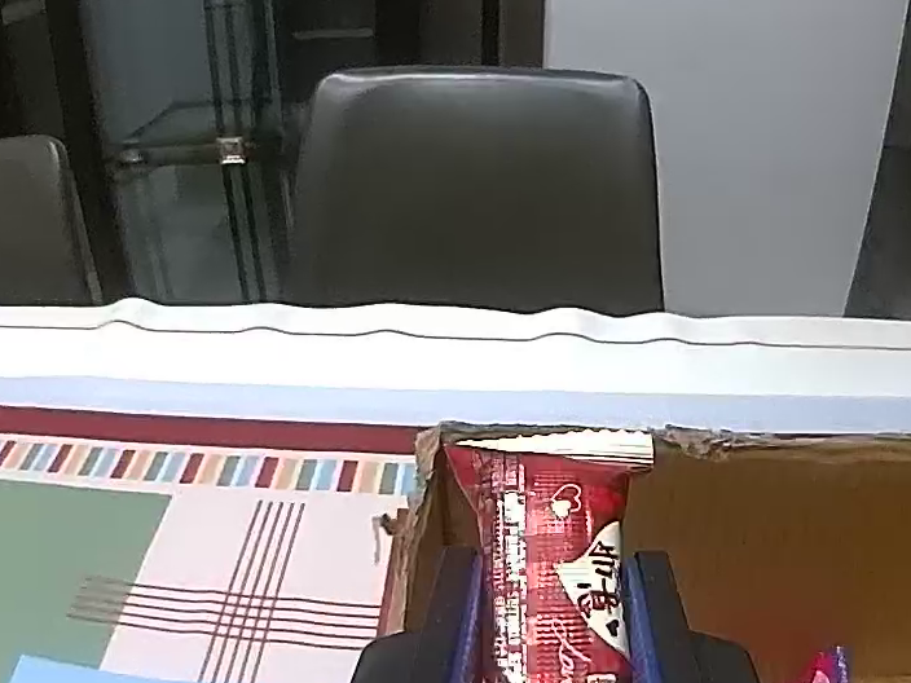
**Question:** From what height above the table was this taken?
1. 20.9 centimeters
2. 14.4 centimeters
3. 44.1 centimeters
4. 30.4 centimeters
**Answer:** 4

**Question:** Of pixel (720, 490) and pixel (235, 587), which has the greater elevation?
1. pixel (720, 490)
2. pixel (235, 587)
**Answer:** 1

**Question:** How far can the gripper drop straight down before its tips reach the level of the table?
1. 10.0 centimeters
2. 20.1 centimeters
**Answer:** 2

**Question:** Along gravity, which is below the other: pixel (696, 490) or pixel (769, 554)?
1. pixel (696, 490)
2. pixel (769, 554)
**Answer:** 2

